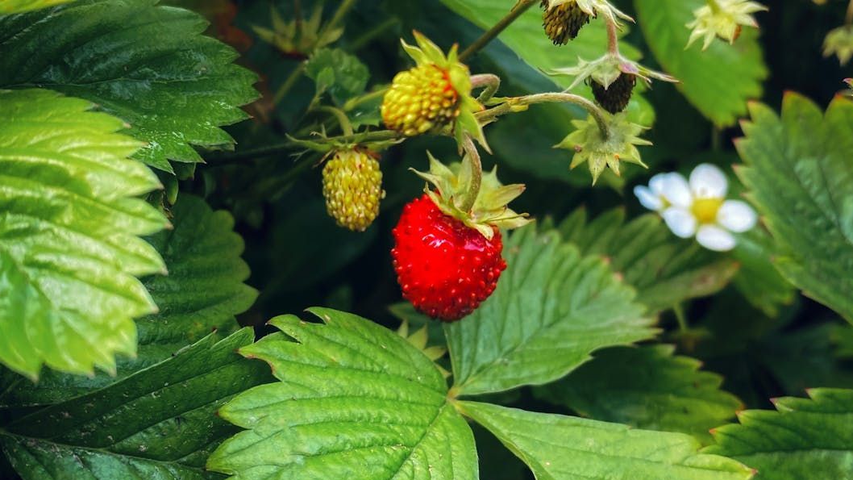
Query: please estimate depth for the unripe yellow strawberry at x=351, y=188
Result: 13.5 cm
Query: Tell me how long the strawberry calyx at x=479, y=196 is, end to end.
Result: 1.3 cm
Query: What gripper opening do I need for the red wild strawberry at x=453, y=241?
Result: 1.2 cm
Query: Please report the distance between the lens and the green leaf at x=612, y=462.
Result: 13.8 cm
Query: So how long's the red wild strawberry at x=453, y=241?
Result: 1.6 cm
